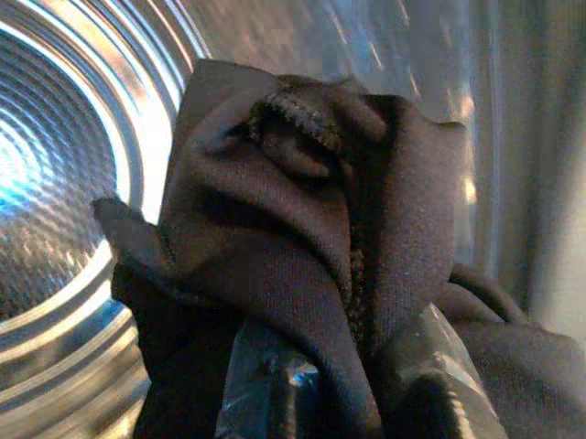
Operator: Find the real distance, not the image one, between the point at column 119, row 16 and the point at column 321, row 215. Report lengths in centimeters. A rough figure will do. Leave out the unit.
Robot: 46
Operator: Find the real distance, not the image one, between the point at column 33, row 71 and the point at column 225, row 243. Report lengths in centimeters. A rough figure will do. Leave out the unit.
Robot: 46
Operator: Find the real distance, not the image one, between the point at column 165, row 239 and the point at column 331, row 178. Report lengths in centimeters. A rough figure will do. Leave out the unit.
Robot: 4
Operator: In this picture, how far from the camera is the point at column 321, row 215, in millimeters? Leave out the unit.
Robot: 68
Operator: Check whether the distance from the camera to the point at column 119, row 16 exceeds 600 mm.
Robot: no
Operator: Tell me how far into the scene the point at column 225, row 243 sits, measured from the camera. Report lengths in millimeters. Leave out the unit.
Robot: 74
